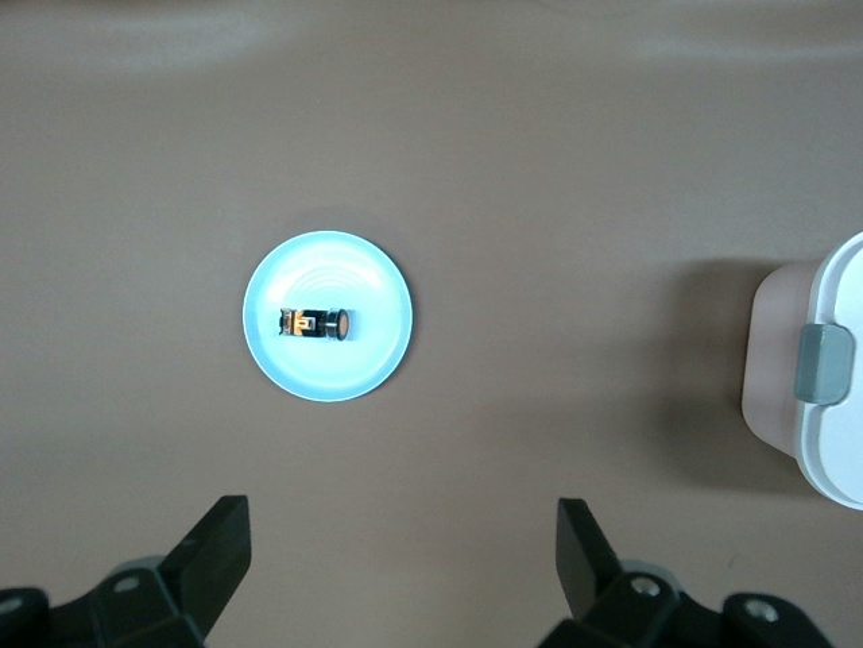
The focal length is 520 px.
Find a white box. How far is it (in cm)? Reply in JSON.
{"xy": [839, 447], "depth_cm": 42.4}
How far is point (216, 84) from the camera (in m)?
0.583
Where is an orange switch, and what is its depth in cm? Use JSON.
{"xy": [313, 326], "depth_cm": 55.1}
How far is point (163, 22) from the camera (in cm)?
58.2
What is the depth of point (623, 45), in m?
0.564
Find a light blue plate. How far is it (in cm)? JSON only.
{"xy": [325, 377], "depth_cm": 58.9}
